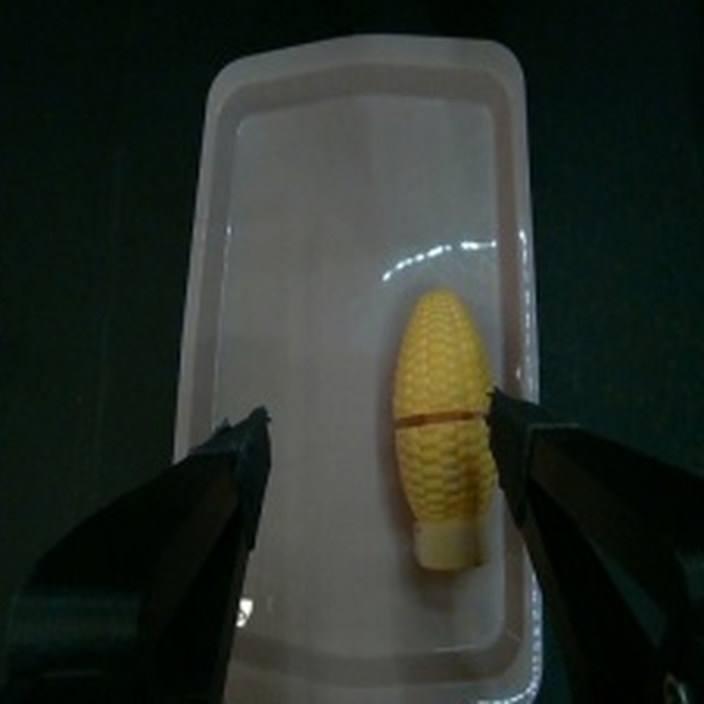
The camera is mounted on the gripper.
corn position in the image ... (440, 437)
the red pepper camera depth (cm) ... not found
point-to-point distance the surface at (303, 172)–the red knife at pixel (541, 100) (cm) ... not visible
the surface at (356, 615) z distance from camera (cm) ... 18.6
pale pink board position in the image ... (300, 250)
